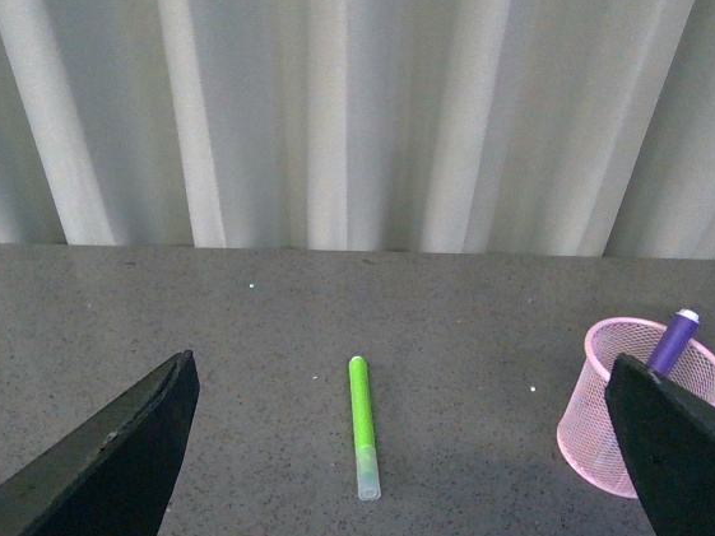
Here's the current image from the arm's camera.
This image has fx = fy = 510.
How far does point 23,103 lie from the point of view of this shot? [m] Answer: 0.555 meters
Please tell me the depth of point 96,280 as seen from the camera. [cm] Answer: 56.7 centimeters
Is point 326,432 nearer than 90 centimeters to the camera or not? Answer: yes
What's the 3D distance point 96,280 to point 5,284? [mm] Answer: 95 millimeters
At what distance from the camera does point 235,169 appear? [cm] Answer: 59.0 centimeters
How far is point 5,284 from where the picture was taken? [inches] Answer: 21.7 inches
